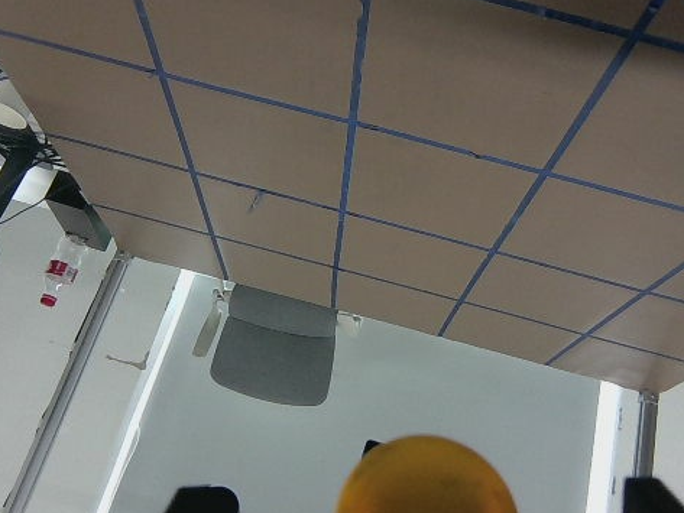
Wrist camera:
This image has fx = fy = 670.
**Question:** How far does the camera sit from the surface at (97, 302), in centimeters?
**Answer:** About 144 cm

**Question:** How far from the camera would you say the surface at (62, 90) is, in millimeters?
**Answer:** About 923 mm

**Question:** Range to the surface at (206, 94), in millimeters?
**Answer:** About 842 mm

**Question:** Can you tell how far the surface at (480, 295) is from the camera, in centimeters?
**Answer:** About 120 cm

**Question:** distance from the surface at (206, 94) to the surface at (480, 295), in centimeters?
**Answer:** About 61 cm

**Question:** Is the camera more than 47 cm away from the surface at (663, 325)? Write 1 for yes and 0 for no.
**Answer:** 1

